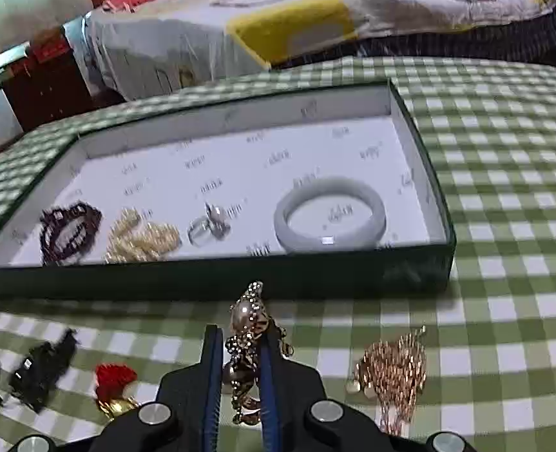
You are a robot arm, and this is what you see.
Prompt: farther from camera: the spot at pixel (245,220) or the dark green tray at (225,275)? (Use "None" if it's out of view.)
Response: the spot at pixel (245,220)

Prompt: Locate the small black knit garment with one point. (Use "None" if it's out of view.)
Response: None

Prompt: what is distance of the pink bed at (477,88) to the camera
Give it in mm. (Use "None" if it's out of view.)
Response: None

